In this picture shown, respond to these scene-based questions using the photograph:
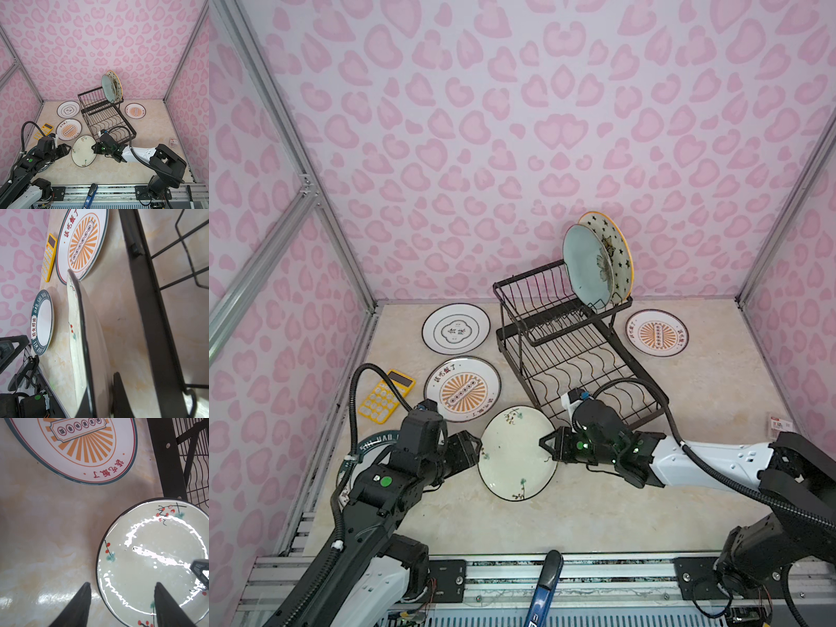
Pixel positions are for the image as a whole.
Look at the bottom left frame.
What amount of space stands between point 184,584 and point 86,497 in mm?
204

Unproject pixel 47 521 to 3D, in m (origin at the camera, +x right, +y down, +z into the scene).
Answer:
(-0.079, -0.002, 0.180)

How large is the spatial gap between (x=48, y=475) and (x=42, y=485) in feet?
0.054

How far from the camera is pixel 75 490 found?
19.7cm

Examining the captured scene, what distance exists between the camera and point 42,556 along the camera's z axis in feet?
0.579

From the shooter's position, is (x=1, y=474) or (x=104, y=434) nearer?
(x=1, y=474)

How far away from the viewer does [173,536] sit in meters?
0.165

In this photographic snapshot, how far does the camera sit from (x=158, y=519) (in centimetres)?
15.7

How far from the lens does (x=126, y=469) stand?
0.692 ft

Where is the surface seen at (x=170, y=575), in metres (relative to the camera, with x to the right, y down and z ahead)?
(0.104, 0.077, 0.170)

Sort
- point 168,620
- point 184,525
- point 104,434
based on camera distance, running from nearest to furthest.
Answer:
point 168,620
point 184,525
point 104,434

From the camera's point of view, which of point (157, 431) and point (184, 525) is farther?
point (157, 431)

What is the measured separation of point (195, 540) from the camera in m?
0.160

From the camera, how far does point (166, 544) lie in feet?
0.550

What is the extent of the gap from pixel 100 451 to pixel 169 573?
225 mm

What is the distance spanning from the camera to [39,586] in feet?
0.567

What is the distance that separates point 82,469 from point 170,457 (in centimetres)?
16.2

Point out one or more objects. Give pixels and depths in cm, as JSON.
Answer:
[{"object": "plate", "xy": [154, 558], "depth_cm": 17.4}]
